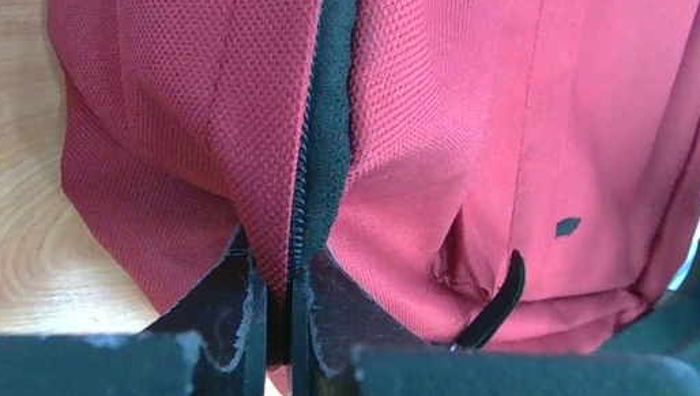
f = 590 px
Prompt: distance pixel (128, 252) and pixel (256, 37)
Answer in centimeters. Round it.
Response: about 7 centimeters

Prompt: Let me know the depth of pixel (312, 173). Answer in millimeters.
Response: about 111 millimeters

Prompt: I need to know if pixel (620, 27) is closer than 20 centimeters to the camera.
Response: no

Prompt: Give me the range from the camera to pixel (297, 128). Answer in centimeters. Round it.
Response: about 10 centimeters

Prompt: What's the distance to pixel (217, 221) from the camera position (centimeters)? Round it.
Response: about 13 centimeters

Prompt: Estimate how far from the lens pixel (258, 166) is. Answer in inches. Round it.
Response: about 4 inches

